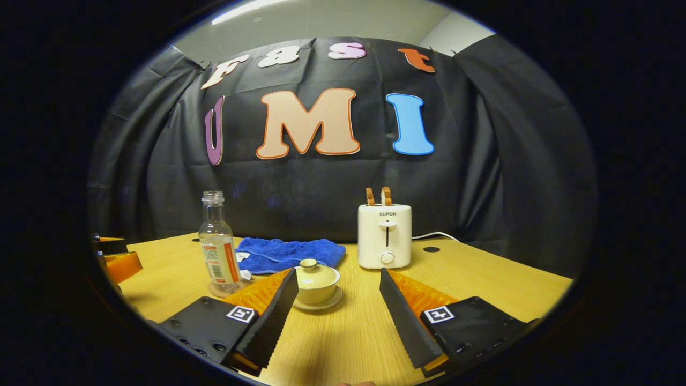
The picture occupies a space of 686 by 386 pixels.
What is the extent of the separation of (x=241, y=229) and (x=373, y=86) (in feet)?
2.925

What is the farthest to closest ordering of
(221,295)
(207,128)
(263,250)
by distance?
1. (207,128)
2. (263,250)
3. (221,295)

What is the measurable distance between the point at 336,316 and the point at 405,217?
0.879 feet

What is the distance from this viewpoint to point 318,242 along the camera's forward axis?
504mm

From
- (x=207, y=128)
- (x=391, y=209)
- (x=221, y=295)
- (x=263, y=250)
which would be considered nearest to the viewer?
(x=221, y=295)

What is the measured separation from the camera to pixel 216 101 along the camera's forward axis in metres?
0.563

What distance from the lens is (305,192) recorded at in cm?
60.7

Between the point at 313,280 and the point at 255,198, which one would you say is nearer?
the point at 313,280

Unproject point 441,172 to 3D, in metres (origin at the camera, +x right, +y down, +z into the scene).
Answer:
(0.375, -0.107, 0.573)

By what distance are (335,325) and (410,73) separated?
1.032 m

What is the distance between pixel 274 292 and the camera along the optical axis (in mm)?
95

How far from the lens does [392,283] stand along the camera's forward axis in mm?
115

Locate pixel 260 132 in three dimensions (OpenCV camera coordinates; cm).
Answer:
(-32.3, -28.8, 56.9)

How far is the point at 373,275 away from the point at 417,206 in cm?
35.6

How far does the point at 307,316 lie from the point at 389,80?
0.924 meters

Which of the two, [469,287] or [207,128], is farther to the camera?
[207,128]

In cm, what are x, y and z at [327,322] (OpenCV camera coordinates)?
(-2.4, 20.8, 18.7)

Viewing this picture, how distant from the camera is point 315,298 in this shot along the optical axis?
0.694ft

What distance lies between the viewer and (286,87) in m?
0.572

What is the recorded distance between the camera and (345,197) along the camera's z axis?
2.000ft

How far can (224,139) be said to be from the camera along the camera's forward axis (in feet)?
1.859

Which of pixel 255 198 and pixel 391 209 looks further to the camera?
pixel 255 198

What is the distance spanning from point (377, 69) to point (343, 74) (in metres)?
0.168
